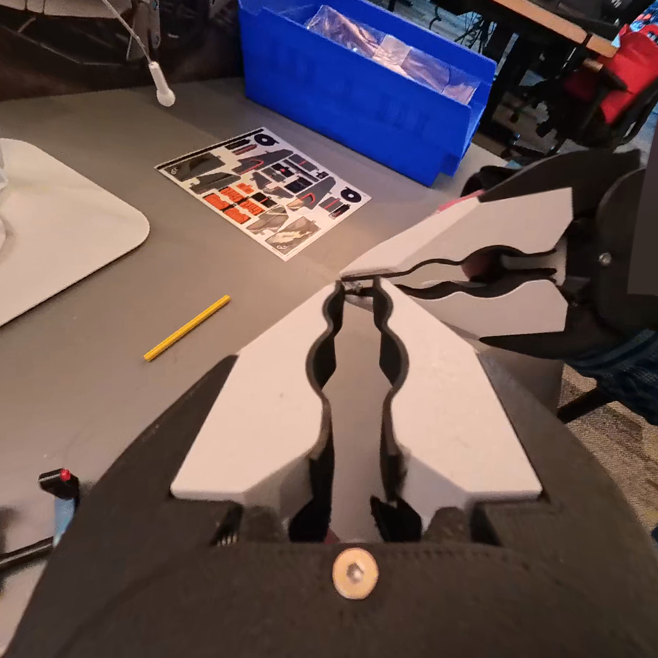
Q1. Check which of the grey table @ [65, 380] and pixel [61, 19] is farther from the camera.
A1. pixel [61, 19]

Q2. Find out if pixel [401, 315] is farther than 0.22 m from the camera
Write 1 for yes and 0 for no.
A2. 0

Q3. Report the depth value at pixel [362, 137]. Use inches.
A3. 17.2 in

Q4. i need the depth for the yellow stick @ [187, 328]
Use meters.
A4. 0.257 m

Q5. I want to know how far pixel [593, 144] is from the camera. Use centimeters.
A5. 158.0 cm

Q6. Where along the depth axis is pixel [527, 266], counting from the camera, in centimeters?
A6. 16.7 cm

